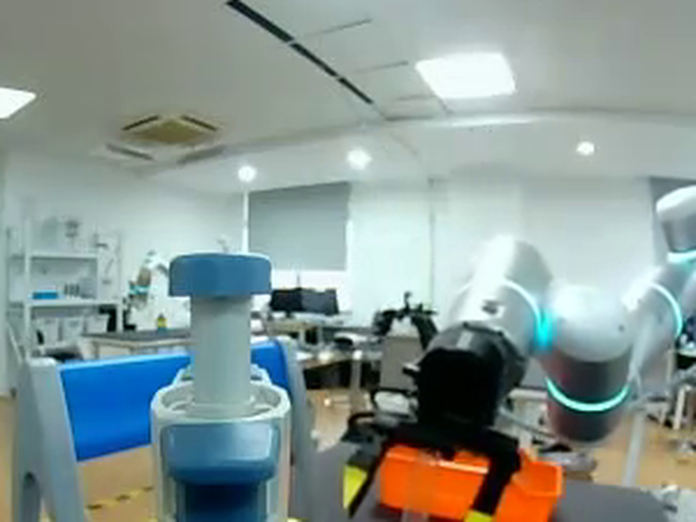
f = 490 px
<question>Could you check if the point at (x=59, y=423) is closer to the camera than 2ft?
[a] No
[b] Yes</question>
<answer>b</answer>
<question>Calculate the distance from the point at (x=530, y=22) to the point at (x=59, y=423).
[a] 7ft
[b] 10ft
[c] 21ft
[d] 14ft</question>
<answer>b</answer>
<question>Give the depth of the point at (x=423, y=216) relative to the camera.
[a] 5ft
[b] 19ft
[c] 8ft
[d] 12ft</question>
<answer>b</answer>
